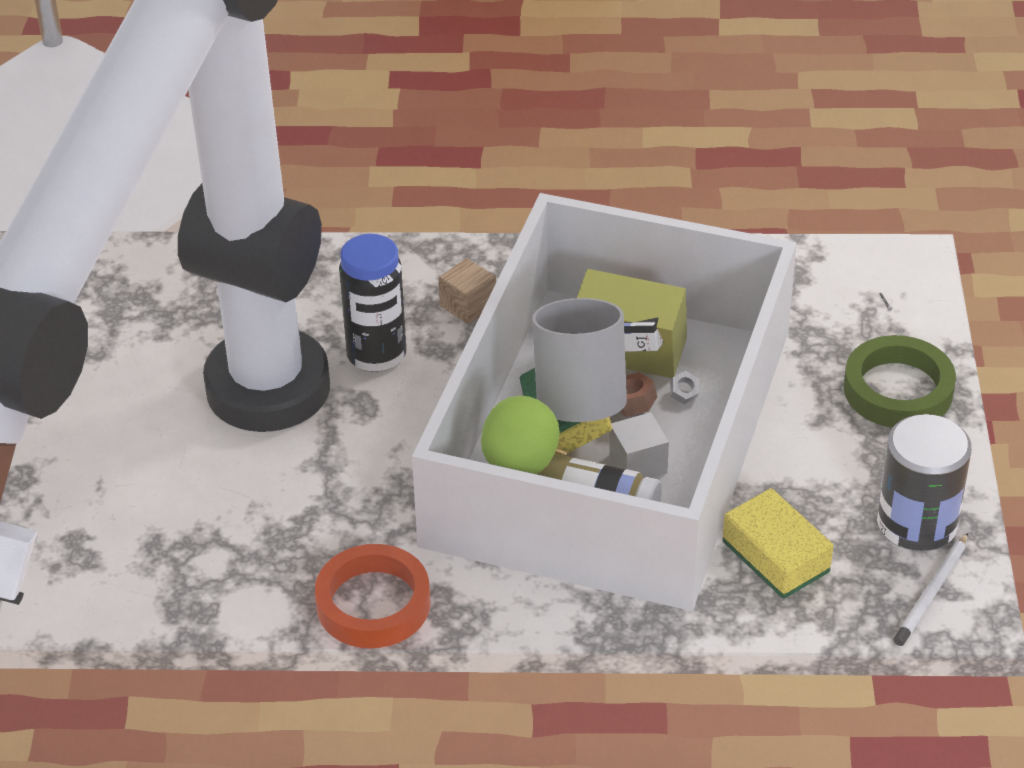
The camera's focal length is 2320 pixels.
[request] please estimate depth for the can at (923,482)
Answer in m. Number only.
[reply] 2.04
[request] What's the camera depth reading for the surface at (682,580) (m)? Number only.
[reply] 2.04
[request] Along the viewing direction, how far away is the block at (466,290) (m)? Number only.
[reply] 2.31
